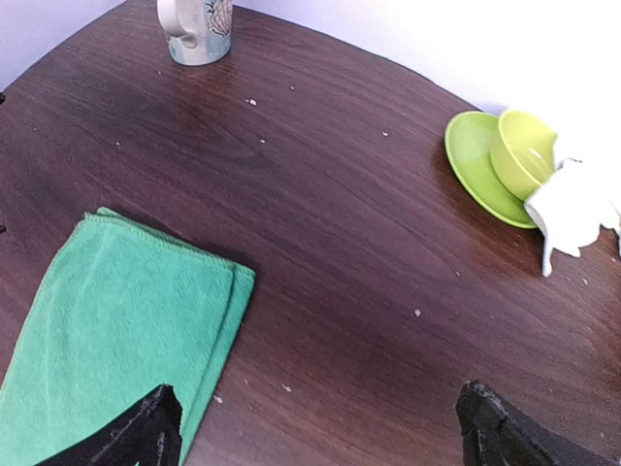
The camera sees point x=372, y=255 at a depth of 10.1 in.
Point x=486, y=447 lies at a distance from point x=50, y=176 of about 14.6 in.
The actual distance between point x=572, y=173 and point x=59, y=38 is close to 28.5 in.
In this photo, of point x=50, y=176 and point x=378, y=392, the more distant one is point x=50, y=176.
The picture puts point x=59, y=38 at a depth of 14.4 in.
